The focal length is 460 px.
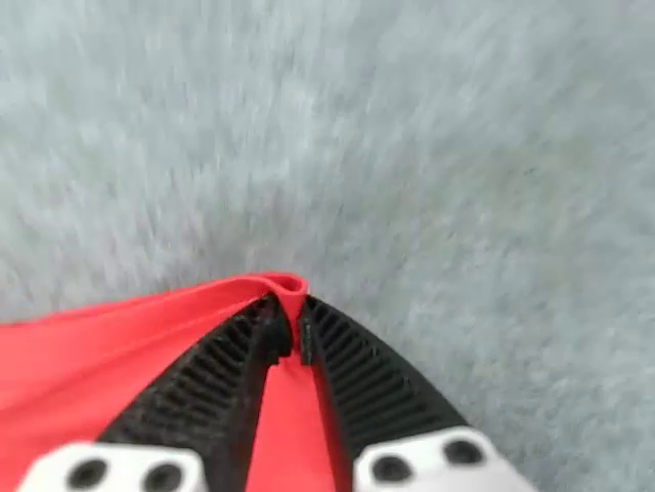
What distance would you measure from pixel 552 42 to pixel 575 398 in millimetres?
193

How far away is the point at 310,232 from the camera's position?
0.24 m

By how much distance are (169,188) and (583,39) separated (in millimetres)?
234

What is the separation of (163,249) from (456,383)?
16.8cm

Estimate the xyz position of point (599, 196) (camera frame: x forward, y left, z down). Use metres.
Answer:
(0.258, -0.154, -0.024)

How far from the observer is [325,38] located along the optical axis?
241mm

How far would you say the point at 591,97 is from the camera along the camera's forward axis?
0.25 metres

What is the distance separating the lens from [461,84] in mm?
249

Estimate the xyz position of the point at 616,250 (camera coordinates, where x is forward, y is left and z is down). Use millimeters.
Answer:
(260, -164, 6)

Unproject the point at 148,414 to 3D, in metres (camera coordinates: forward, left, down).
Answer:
(0.086, 0.032, 0.032)

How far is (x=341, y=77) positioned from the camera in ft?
0.79

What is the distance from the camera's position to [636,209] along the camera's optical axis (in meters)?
0.26

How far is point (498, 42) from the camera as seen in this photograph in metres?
0.25

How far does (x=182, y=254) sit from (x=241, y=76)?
0.315 ft

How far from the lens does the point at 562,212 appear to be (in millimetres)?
257

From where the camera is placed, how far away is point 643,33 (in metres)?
0.25

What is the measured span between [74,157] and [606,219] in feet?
0.94

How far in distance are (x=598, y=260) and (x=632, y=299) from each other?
0.099ft
